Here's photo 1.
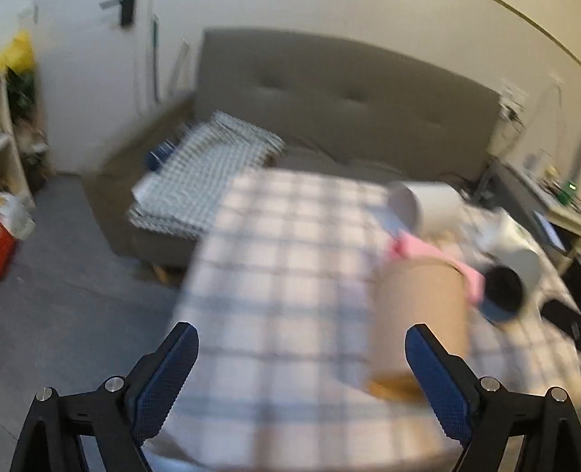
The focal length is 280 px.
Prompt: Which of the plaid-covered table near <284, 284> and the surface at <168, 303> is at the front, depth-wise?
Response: The plaid-covered table near <284, 284>.

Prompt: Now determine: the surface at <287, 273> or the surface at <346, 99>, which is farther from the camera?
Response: The surface at <346, 99>.

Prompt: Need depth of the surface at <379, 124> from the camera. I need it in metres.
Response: About 0.904 metres.

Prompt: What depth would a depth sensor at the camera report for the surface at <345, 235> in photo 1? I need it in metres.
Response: About 0.332 metres.

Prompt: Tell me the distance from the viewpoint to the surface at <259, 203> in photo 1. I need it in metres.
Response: About 0.360 metres.

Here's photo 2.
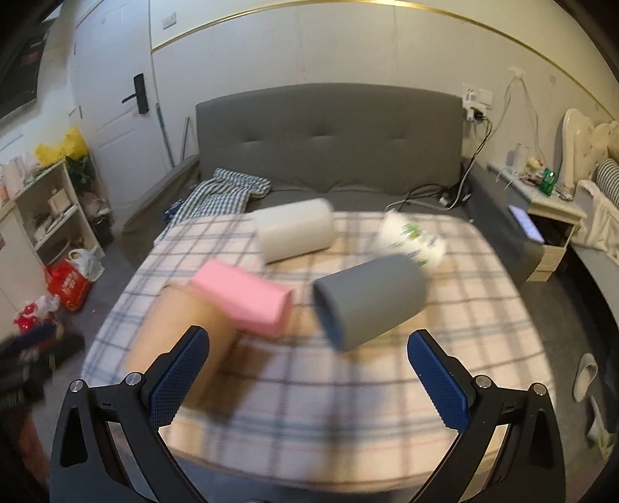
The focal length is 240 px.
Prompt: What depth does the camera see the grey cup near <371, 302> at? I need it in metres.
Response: About 0.187 metres.

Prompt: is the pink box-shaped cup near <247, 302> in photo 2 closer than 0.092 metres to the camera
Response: No.

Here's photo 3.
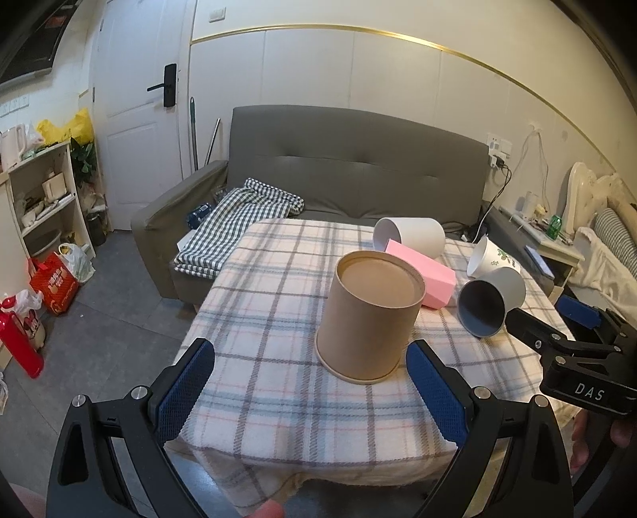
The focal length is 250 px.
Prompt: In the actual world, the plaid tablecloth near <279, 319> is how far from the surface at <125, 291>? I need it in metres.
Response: About 1.131 metres.

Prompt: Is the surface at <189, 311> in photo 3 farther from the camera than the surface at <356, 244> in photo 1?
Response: Yes.

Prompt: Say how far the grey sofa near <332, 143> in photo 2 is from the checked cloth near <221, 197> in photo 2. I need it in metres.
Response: About 0.473 metres.

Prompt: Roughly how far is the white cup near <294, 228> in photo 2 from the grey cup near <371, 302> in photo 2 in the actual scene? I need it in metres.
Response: About 0.149 metres.

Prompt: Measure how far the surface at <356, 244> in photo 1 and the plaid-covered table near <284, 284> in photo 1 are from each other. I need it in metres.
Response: About 0.109 metres.

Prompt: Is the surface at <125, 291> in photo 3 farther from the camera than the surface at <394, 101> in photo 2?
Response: Yes.

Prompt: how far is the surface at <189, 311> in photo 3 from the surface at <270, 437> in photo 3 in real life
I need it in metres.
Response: About 0.885 metres.

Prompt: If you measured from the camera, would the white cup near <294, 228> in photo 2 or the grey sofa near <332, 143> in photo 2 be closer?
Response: The white cup.

